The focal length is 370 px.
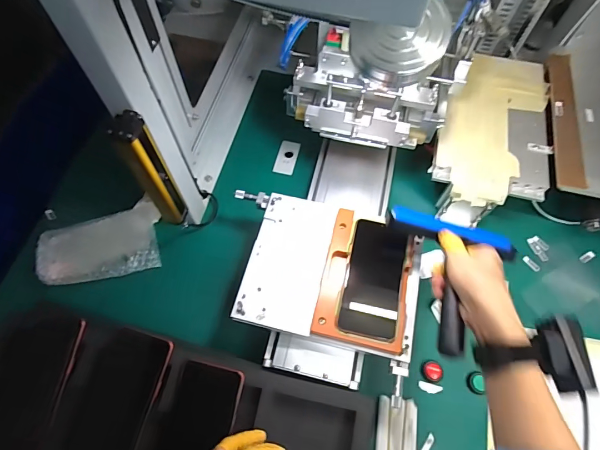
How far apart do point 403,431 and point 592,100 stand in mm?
648

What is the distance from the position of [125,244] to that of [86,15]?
0.404m

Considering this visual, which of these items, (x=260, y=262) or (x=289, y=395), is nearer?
(x=289, y=395)

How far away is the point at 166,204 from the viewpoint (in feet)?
1.596

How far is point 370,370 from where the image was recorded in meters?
0.568

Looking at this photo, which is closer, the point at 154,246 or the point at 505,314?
the point at 505,314

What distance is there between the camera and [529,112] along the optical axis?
25.24 inches

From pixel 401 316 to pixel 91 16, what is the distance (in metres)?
0.461

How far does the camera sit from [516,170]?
598mm

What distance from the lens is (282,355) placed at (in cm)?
50.3

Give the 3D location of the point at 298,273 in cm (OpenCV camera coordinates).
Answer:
(-0.2, 6.8, 52.4)

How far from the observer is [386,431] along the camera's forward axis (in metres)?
0.531

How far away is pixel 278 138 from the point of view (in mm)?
757

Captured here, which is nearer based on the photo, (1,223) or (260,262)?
(260,262)

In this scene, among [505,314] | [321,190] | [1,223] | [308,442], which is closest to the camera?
[505,314]

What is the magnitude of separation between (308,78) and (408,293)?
33.5cm

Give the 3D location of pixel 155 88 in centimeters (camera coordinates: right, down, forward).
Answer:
(-18.1, -17.1, 46.9)

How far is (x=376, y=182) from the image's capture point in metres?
0.625

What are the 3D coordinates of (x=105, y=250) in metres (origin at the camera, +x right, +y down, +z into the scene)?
(-0.328, 0.043, 0.633)

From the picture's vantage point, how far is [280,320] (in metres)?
0.497

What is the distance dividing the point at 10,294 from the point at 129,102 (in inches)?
16.47

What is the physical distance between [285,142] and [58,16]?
18.55 inches

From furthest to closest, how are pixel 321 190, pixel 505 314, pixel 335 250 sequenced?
1. pixel 321 190
2. pixel 335 250
3. pixel 505 314
